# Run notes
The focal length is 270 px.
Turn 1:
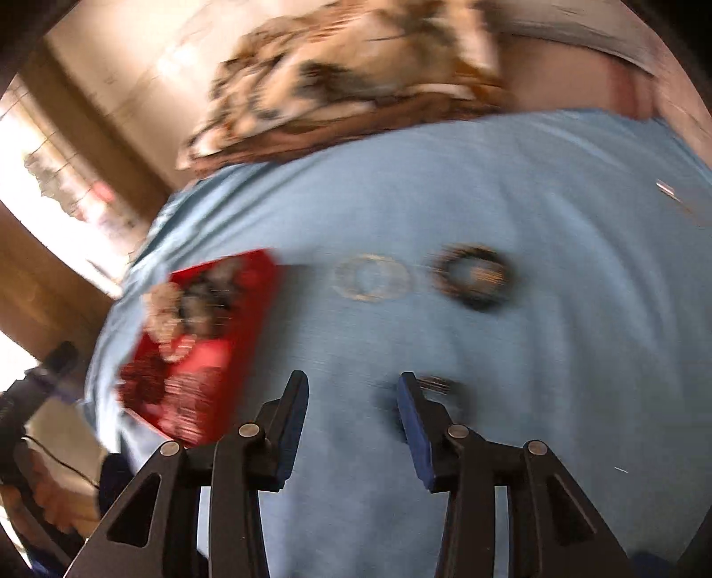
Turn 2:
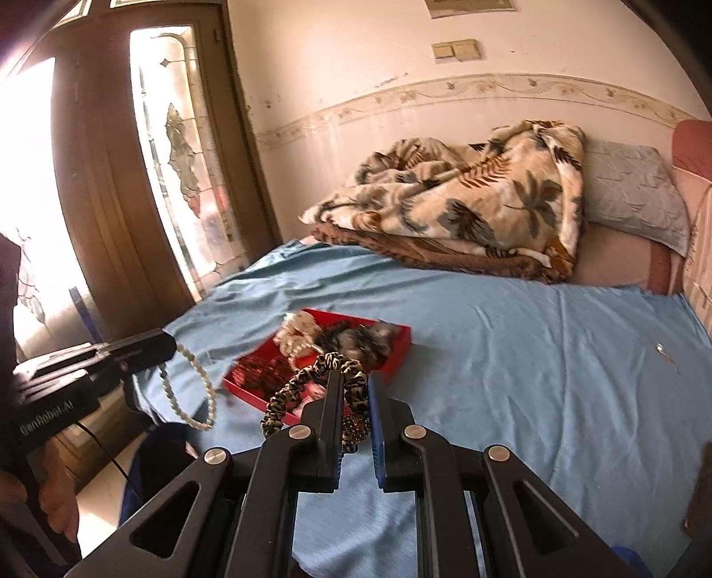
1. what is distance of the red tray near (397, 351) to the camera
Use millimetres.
I'd say 408mm.
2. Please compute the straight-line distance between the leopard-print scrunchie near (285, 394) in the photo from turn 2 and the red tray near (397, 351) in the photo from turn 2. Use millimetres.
Roughly 295mm.
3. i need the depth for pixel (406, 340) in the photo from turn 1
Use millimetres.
Approximately 211mm.
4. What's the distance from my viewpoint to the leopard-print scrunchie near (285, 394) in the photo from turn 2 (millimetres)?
Close to 133mm.
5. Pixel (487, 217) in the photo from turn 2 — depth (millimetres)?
It's about 547mm away.
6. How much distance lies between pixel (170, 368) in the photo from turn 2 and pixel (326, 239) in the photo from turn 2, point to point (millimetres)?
approx 681mm
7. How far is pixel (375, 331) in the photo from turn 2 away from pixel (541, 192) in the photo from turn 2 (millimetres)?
Approximately 492mm.
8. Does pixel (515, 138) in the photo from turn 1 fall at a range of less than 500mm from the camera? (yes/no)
Yes.
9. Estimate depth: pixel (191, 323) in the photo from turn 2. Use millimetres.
643mm, roughly.
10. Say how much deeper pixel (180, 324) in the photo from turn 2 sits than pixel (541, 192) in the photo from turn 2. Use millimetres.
Pixel (180, 324) in the photo from turn 2 sits 178mm further back.
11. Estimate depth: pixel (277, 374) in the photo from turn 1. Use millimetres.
The camera is 243mm from pixel (277, 374) in the photo from turn 1.
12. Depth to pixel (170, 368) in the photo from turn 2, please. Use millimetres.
500mm.
